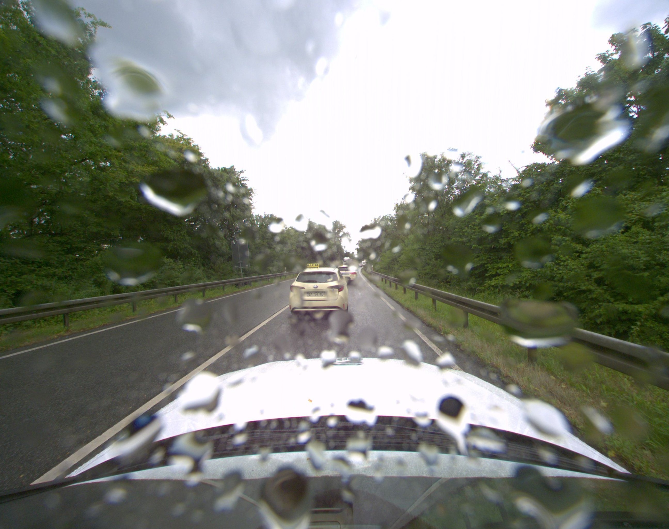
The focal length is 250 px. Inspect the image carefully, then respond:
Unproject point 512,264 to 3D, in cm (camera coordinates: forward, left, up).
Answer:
(976, -677, -5)

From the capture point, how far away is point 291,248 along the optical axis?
43209mm

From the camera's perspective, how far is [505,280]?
30.9 ft

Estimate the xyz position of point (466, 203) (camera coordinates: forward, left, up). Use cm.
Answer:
(1345, -683, 313)

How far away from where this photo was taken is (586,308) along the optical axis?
584cm

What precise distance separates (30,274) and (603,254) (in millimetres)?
15903

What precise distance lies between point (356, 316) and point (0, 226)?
13.3m

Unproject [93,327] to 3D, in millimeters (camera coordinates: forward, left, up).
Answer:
(6408, 6302, -1637)

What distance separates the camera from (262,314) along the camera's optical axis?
7620 millimetres

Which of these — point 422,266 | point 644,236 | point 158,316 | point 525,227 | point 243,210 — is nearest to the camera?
point 644,236

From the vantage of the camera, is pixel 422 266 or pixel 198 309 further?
pixel 422 266

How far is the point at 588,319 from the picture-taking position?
5714 mm

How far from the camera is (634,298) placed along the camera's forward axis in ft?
17.0

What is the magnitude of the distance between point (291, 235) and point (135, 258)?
3176 cm

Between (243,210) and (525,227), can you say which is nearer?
(525,227)

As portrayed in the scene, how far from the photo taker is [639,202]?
21.1 ft

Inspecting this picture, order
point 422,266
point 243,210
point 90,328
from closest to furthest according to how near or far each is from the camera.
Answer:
point 90,328, point 422,266, point 243,210

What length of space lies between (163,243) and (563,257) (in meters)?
21.0

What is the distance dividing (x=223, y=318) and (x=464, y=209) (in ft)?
41.6

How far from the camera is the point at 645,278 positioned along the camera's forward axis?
4815mm

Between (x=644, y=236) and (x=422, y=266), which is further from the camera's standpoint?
(x=422, y=266)

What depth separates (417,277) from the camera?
786 inches

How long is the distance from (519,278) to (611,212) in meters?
3.41
